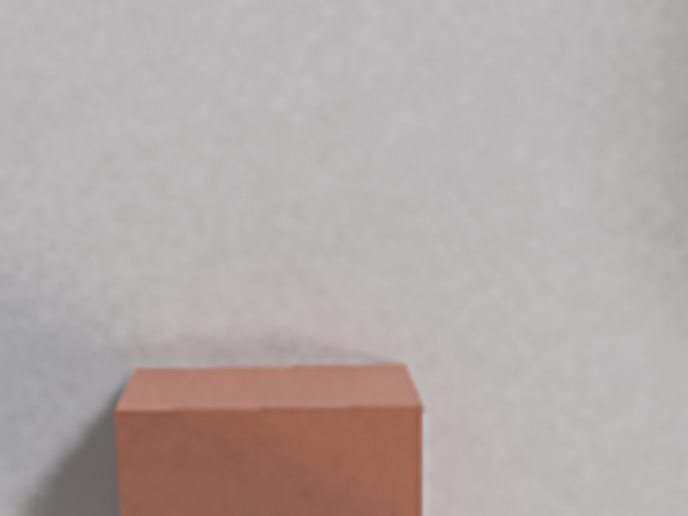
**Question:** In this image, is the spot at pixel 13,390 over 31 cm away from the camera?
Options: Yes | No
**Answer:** No

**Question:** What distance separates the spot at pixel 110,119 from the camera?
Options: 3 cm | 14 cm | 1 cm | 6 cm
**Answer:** 14 cm

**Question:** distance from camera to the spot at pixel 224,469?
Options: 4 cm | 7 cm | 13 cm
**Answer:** 13 cm

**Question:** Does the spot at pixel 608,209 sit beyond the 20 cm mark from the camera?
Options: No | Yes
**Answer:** No

